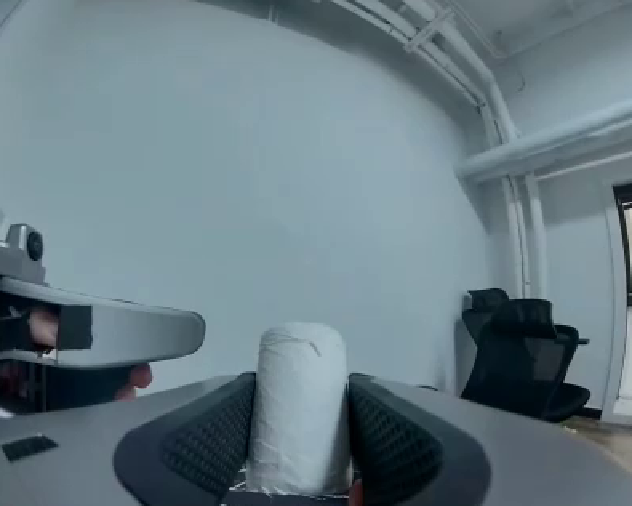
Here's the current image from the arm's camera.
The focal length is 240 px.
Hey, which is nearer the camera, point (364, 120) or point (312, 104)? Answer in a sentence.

Of point (364, 120) and point (312, 104), the camera is closer to point (312, 104).

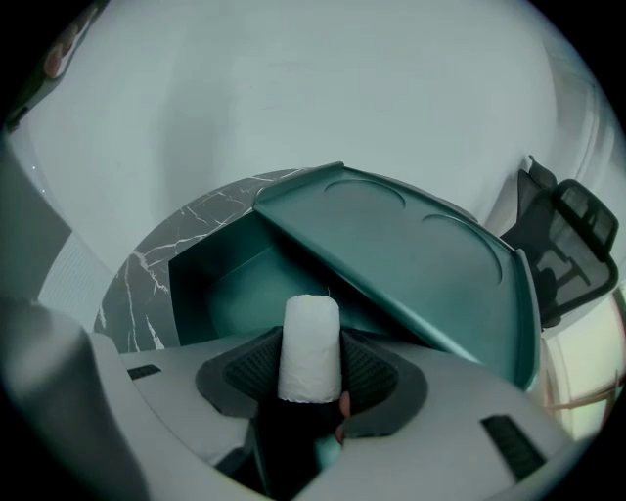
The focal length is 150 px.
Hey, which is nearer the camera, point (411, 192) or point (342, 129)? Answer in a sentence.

Of point (411, 192) and point (342, 129), the camera is closer to point (411, 192).

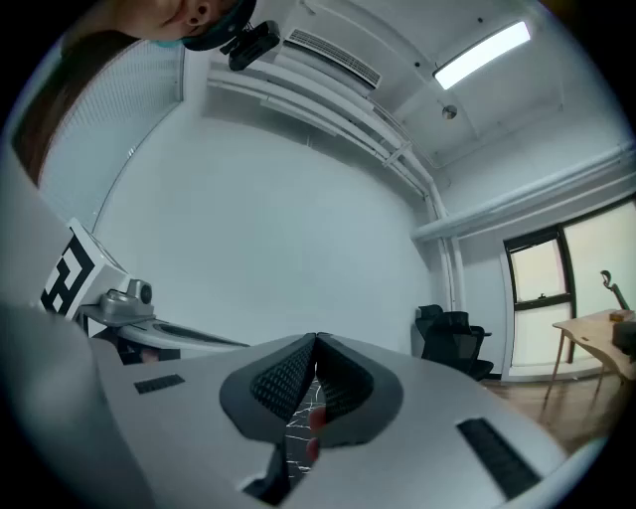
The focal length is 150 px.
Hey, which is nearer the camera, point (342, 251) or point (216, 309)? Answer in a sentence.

Of point (342, 251) and point (216, 309), the camera is closer to point (216, 309).

